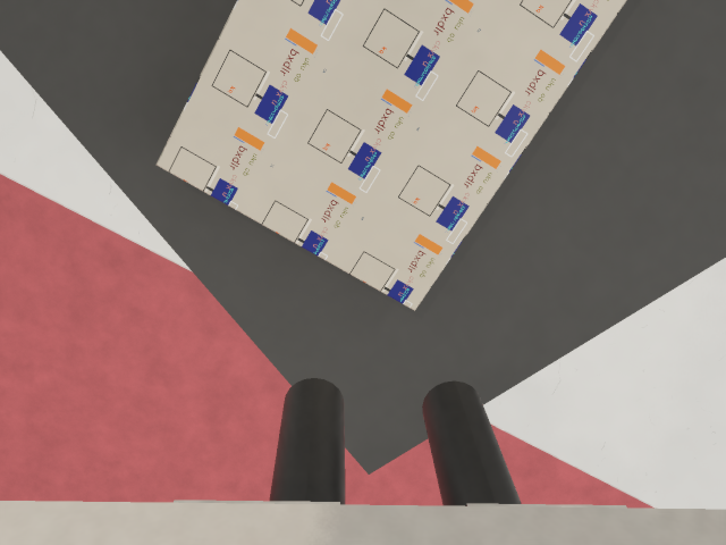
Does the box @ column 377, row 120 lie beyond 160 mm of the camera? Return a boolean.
true
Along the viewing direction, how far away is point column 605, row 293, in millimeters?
445 mm
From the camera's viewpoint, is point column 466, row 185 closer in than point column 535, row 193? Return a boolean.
true
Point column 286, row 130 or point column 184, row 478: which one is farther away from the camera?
point column 184, row 478
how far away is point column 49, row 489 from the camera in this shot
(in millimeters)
1601 mm
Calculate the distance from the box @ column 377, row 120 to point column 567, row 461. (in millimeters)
309 mm
